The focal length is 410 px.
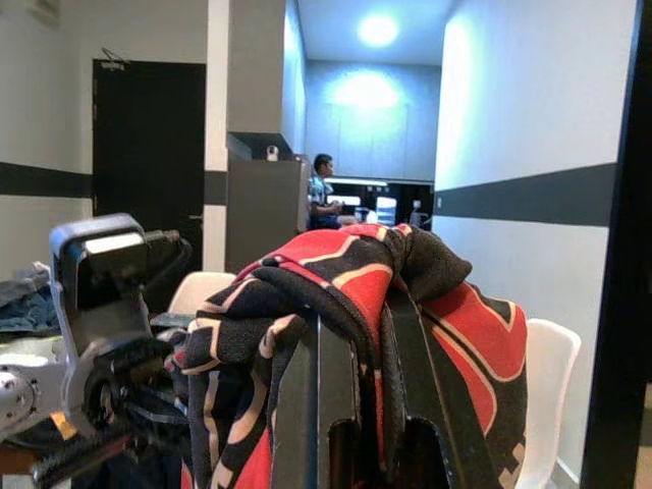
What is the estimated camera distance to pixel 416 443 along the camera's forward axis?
0.066 meters

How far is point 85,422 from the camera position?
21.0 cm

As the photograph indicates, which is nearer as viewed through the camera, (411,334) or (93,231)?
(411,334)

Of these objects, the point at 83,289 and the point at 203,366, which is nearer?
the point at 203,366

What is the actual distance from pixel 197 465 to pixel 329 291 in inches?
2.80

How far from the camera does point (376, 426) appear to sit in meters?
0.072

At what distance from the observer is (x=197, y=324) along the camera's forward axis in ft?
0.369

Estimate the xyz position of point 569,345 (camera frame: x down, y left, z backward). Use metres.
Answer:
(0.223, -0.516, -0.873)

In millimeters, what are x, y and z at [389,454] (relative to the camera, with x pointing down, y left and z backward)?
(35, -11, -67)

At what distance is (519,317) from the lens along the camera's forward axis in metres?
0.131

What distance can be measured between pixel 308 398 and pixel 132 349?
0.609 ft

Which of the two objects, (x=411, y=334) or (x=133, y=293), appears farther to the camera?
(x=133, y=293)

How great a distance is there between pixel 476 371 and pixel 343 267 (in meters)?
0.053

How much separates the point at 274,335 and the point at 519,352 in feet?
0.248

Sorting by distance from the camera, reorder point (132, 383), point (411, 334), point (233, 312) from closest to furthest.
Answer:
point (411, 334) < point (233, 312) < point (132, 383)

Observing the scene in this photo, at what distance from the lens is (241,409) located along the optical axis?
101 millimetres

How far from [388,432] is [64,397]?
0.694ft

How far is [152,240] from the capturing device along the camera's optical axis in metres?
0.233

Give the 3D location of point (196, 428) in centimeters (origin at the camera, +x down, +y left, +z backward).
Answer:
(5.3, 3.6, -11.7)

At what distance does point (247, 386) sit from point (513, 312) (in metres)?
0.084

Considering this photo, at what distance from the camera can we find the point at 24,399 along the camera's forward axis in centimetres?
25.6

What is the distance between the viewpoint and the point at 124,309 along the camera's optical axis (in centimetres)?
23.2

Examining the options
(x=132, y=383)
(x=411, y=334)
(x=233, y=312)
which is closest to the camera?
(x=411, y=334)
